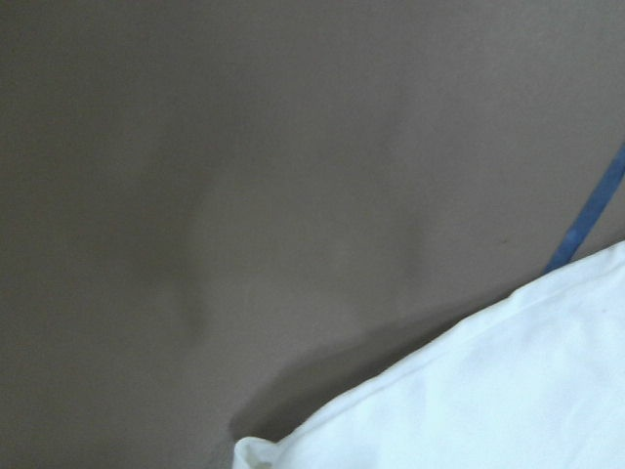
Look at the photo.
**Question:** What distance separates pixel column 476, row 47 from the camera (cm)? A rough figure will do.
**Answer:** 18 cm.

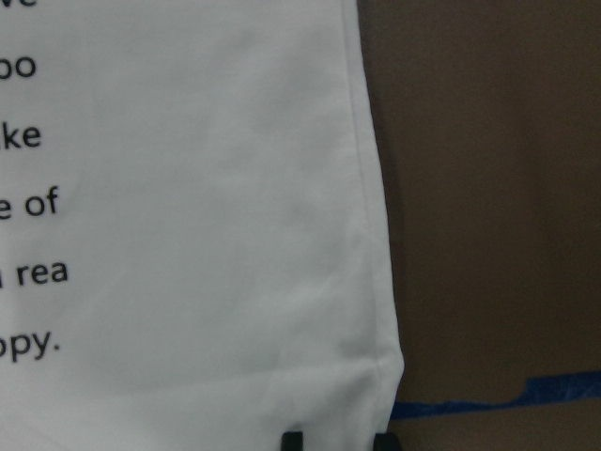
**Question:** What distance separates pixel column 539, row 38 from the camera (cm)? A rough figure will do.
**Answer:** 15 cm.

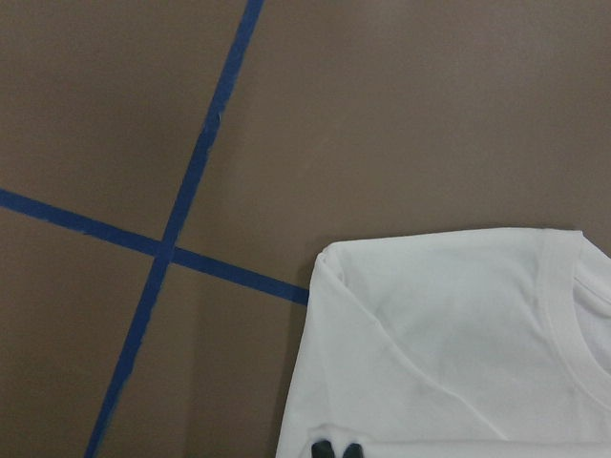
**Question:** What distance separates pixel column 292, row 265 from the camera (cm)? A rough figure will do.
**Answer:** 28 cm.

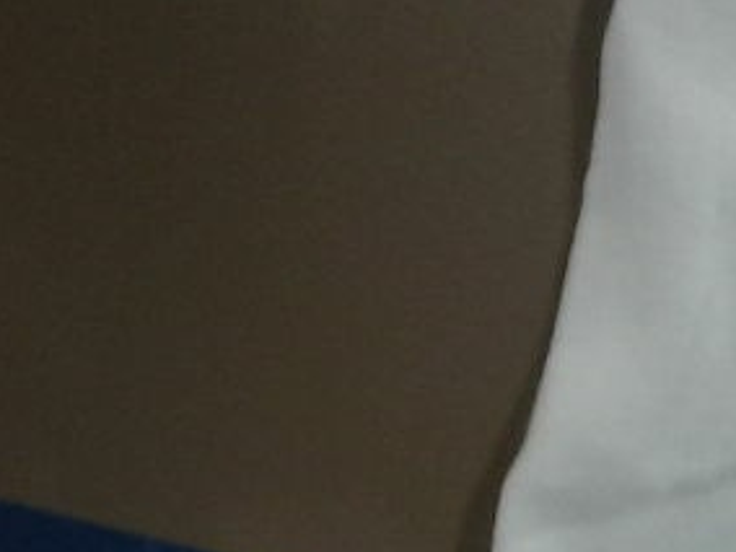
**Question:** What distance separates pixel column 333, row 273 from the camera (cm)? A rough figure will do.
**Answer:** 15 cm.

